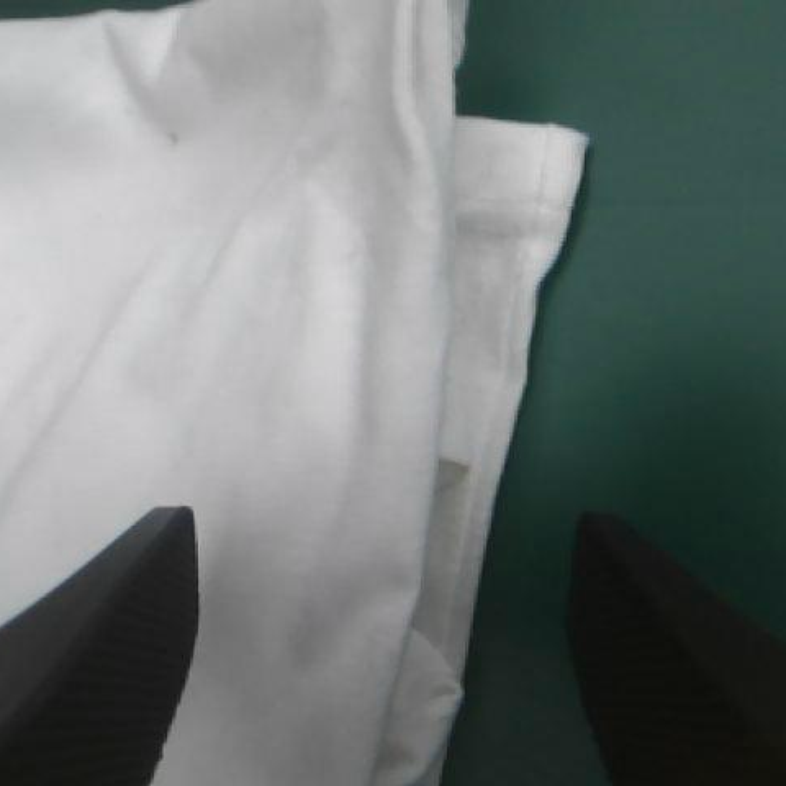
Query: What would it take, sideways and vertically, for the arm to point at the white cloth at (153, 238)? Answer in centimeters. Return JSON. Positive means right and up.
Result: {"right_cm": -5.1, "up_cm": 3.4}
